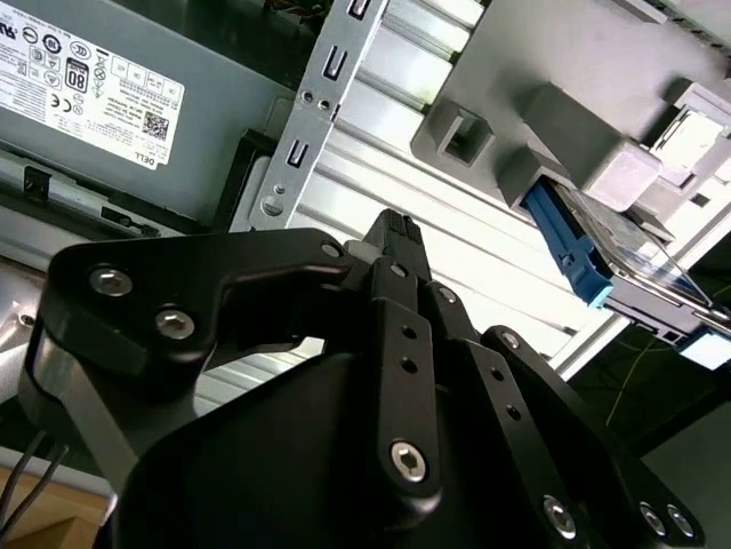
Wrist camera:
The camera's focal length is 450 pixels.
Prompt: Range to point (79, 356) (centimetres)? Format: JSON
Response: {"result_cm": 7.1}

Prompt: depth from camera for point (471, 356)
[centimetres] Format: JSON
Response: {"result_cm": 9.8}

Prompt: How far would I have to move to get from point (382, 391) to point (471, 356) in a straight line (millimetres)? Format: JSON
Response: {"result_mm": 31}

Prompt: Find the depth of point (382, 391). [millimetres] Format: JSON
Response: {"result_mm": 75}

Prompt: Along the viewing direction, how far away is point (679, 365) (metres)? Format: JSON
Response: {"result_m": 1.521}

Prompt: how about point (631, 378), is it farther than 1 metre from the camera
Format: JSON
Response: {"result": true}

